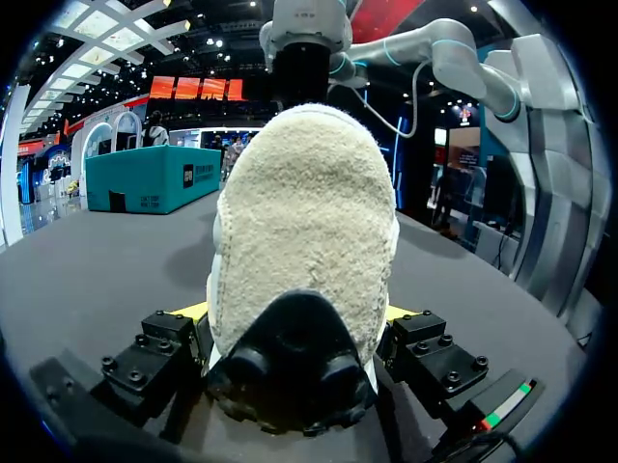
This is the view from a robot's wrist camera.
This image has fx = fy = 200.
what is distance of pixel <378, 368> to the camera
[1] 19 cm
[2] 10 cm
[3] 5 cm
2
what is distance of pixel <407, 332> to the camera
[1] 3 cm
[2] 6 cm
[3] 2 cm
2
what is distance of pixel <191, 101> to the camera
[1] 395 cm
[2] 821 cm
1
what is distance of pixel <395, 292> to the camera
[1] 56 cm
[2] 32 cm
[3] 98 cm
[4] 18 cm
4
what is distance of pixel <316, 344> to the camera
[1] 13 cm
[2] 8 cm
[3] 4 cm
3
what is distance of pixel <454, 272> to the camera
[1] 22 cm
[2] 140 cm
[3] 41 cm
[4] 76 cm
1
